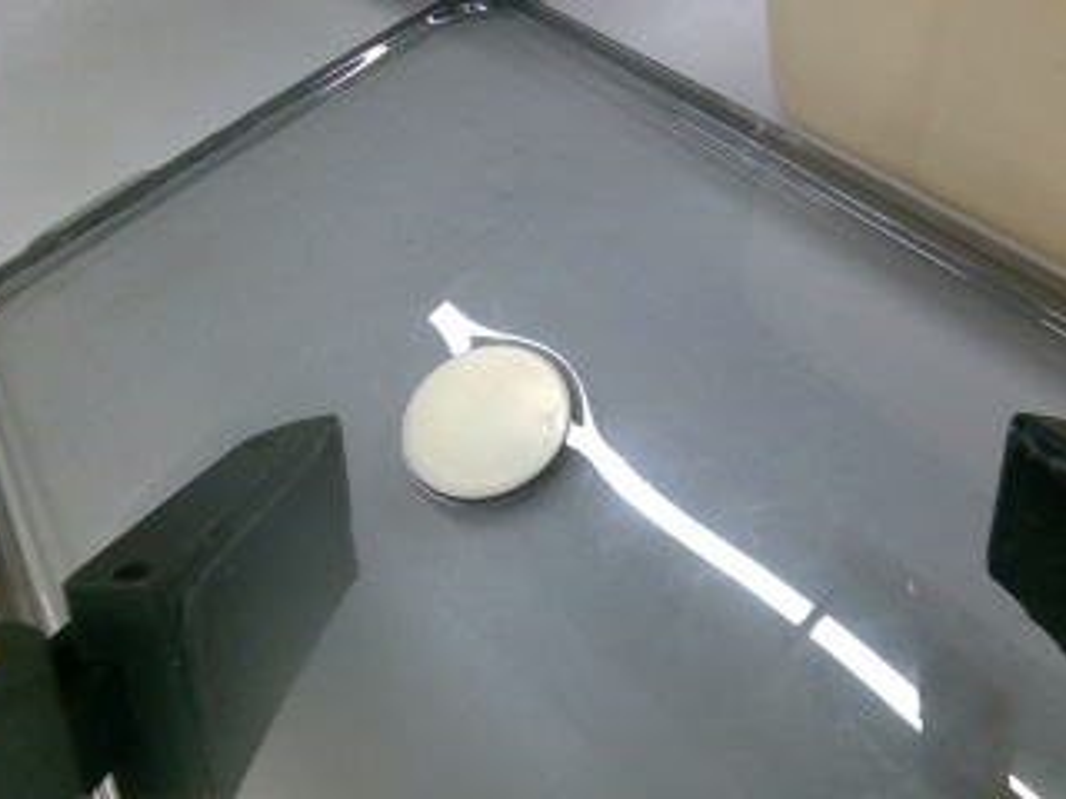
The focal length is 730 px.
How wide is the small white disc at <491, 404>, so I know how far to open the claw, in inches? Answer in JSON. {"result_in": 1.4}
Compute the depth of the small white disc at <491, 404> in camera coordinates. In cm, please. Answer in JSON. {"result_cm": 14.9}
